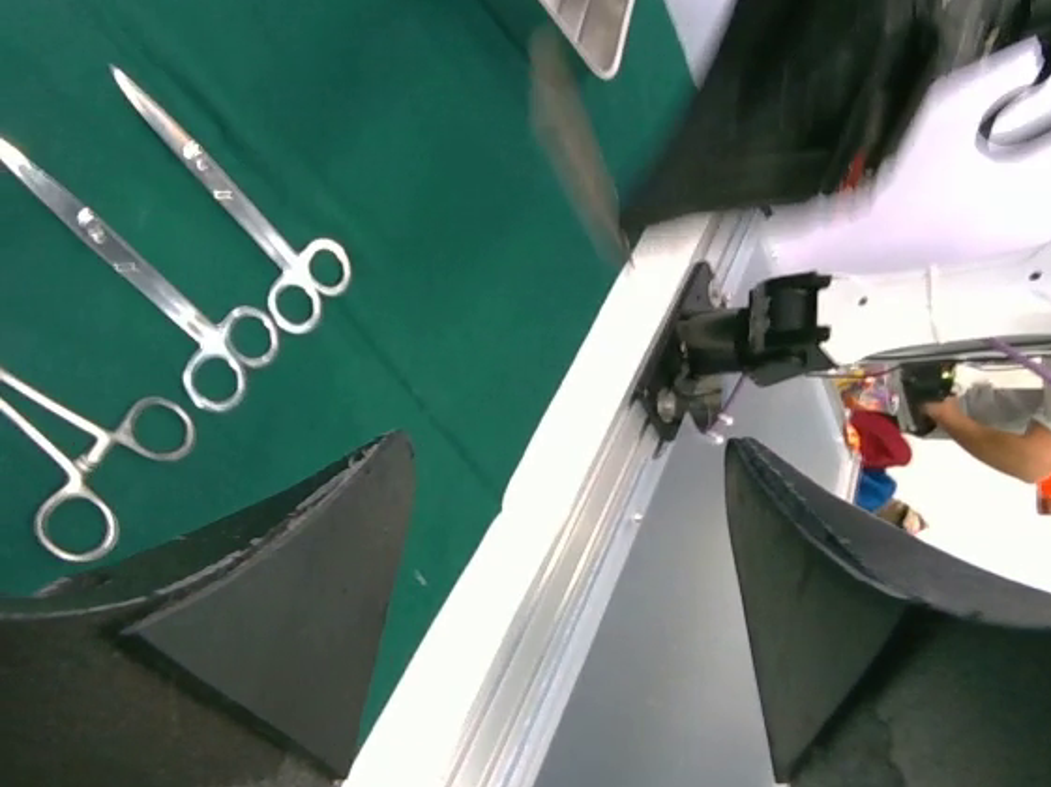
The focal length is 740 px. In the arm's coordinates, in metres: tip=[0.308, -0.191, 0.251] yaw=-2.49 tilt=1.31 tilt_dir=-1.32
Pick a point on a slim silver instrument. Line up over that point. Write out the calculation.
Slim silver instrument: pixel (296, 276)
Where the gripper would land: (90, 475)
Offset right in the image ≈ 0.077 m
Offset up in the image ≈ 0.102 m
Image right, in the arm's axes = (cos(yaw), sin(yaw)) = (cos(-2.49), sin(-2.49)) = (-0.795, -0.606)
Image up, in the arm's axes = (-sin(yaw), cos(yaw)) = (0.606, -0.795)
Move = offset right × image right + offset up × image up = 0.077 × (-0.795, -0.606) + 0.102 × (0.606, -0.795) = (0.001, -0.128) m
Goal = tip + move = (0.308, -0.191) + (0.001, -0.128) = (0.309, -0.319) m
Distance to move = √(0.001² + (-0.128)²) = 0.128 m
Lined up before moving (within 0.02 m)? 0.128 ≥ 0.02, so no
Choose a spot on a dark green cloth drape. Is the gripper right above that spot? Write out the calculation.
Dark green cloth drape: pixel (310, 38)
Where the gripper would land: (90, 475)
Offset right in the image ≈ 0.068 m
Offset up in the image ≈ 0.230 m
Image right, in the arm's axes = (cos(yaw), sin(yaw)) = (cos(-2.49), sin(-2.49)) = (-0.795, -0.606)
Image up, in the arm's axes = (-sin(yaw), cos(yaw)) = (0.606, -0.795)
Move = offset right × image right + offset up × image up = 0.068 × (-0.795, -0.606) + 0.230 × (0.606, -0.795) = (0.085, -0.224) m
Goal = tip + move = (0.308, -0.191) + (0.085, -0.224) = (0.393, -0.415) m
Distance to move = √(0.085² + (-0.224)²) = 0.240 m
Lined up (within 0.02 m)? 0.240 ≥ 0.02, so no
